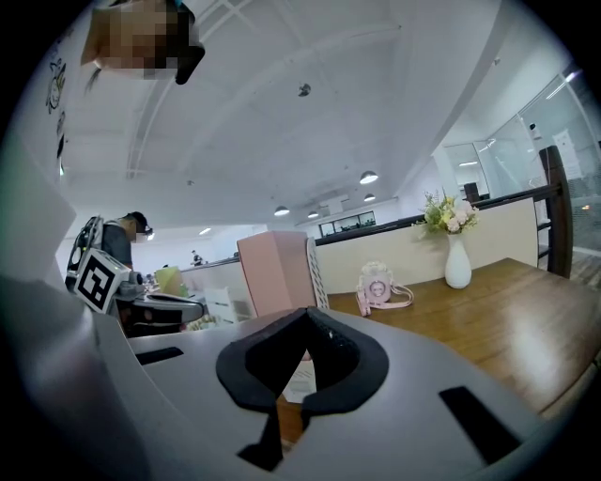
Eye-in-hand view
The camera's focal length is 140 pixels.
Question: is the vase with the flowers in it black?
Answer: No, it's white.

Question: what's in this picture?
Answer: A fisheye gripper view of an office-like room, with a wooden table holding a small pink bag and a vase of flowers, a pink box-like object near the black gripper jaws, and people off to the left and at the top edge.

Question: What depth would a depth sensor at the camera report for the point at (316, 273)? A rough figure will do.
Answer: 37 centimetres

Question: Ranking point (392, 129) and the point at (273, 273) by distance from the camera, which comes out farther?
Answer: point (392, 129)

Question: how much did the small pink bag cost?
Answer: Can't tell from a photo.

